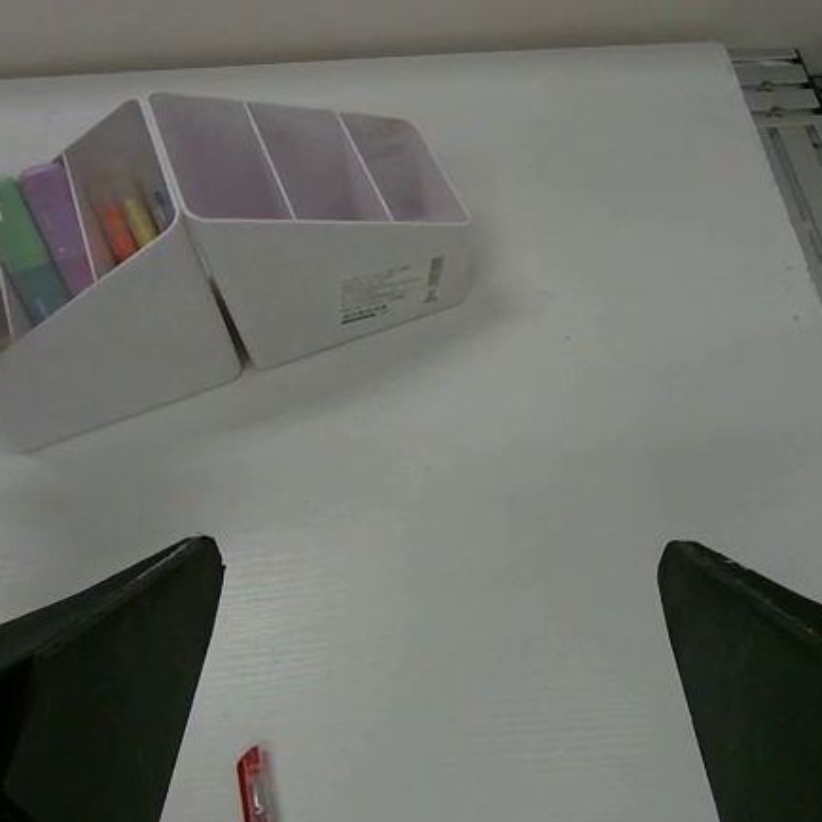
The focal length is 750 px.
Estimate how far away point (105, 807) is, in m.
0.10
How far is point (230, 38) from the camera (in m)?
0.57
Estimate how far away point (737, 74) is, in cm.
59.7
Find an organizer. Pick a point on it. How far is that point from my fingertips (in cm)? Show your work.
Where the fingertips would meet: pixel (435, 556), depth ≈ 14.9 cm
Organizer: pixel (271, 175), depth ≈ 38.2 cm
Forward = object depth - fingertip depth = 38.2 - 14.9 = 23.3 cm
Right of the fingertips ≈ -8.4 cm
Down from the fingertips ≈ -16.3 cm
Straight-line distance = √(forward² + right² + down²) = √(23.3² + (-8.4)² + (-16.3)²) = 29.7 cm
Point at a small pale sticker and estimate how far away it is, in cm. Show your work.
Location: (400, 288)
Edges: (340, 303), (440, 278)
Span in the image = √((440 - 340)² + (303 - 278)²) = 103 px
Physical span ≈ 6.1 cm
Depth = focal length · physical span / span in the image = 750 · 6.1 / 103 = 44.4 cm
